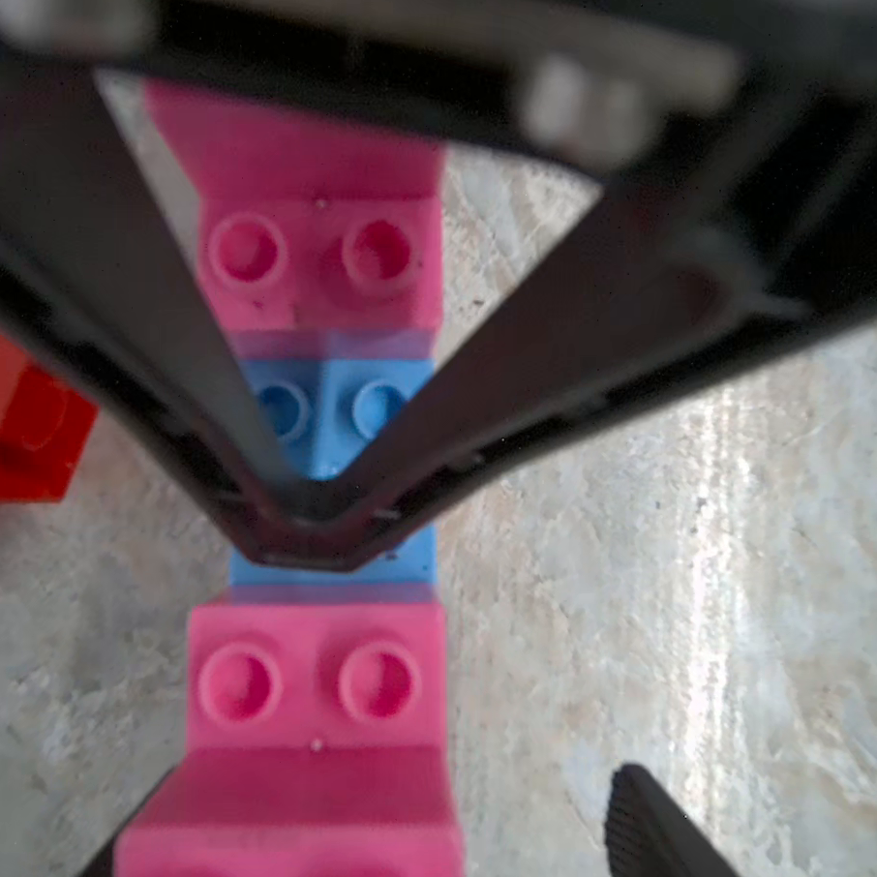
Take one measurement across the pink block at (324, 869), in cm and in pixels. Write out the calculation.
True size ≈ 3.1 cm
Endpoints: (115, 869), (462, 869)
Size in pixels = 462 - 115 = 347 px
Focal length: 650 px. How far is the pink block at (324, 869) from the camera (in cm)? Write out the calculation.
Depth = focal length × true size / size in pixels = 650 × 3.1 / 347 = 5.8 cm
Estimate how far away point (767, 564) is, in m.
0.14
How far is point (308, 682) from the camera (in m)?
0.07
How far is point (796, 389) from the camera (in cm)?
14.3
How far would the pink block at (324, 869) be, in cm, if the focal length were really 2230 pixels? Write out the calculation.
Depth = focal length × true size / size in pixels = 2230 × 3.1 / 347 = 19.9 cm
